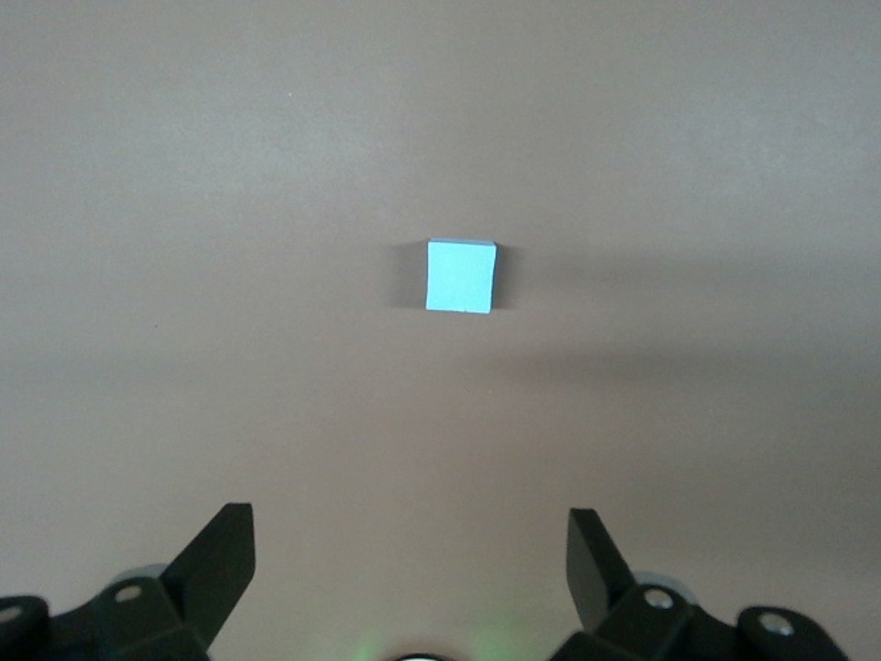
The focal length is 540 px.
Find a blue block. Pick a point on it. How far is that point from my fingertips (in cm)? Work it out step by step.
Where the fingertips would meet: at (411, 538), depth ≈ 16.4 cm
Blue block: at (460, 265), depth ≈ 47.0 cm
Ahead = object depth − fingertip depth = 47.0 − 16.4 = 30.6 cm
Right of the fingertips ≈ 2.4 cm
Down from the fingertips ≈ -12.5 cm
Total distance = √(ahead² + right² + down²) = √(30.6² + 2.4² + (-12.5)²) = 33.1 cm
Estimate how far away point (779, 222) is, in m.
0.512
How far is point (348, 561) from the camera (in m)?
0.615
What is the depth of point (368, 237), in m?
0.527
